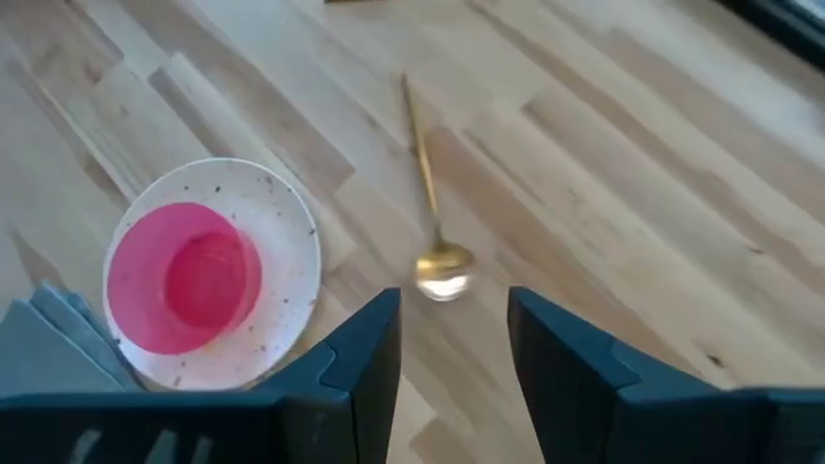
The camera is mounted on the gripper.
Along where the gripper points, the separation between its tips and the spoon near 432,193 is 25 cm.
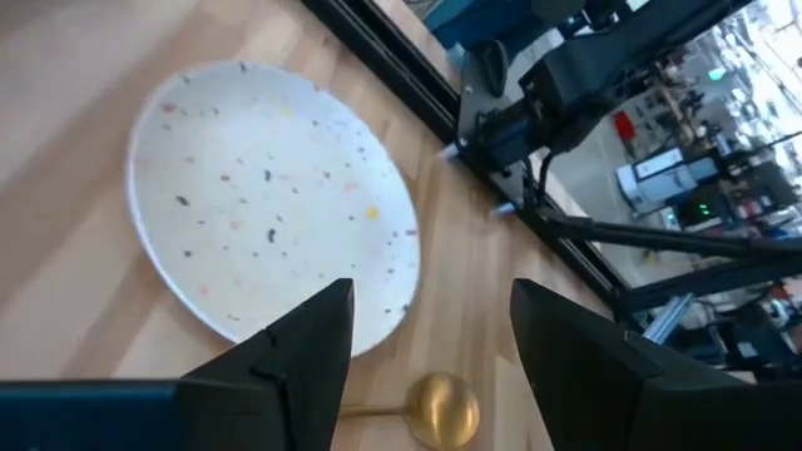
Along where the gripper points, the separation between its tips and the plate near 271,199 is 16 cm.
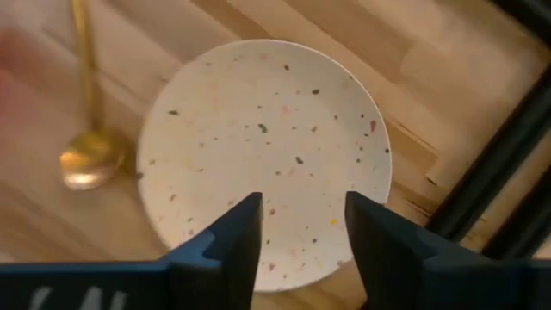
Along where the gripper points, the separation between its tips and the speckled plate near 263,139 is 12 cm.
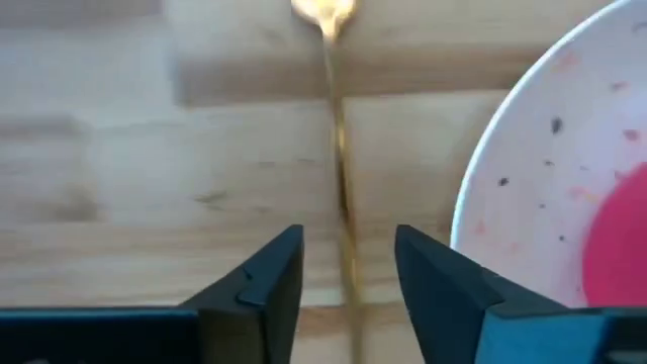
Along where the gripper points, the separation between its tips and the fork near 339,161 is 3 cm.
